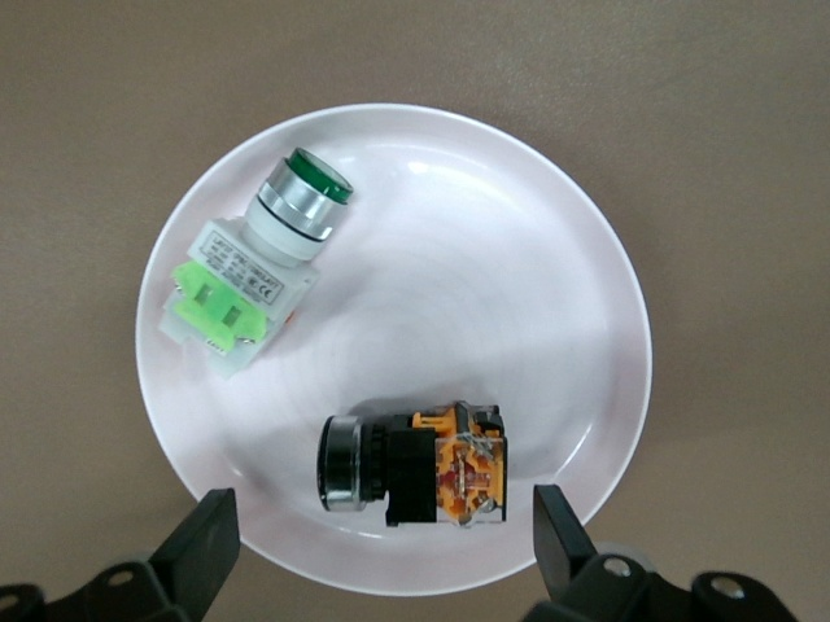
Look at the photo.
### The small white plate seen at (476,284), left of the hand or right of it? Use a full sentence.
With the gripper as reference, the small white plate seen at (476,284) sits to the right.

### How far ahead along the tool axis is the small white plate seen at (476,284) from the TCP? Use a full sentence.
The fingertips would come level with the small white plate seen at (476,284) after a forward move of 2.8cm.

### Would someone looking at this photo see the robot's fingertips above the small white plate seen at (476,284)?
No.

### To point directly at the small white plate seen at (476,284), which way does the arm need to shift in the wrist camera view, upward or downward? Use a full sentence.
Aiming the end effector at the small white plate seen at (476,284) requires, in the camera image, a move up.

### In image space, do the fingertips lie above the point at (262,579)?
Yes.

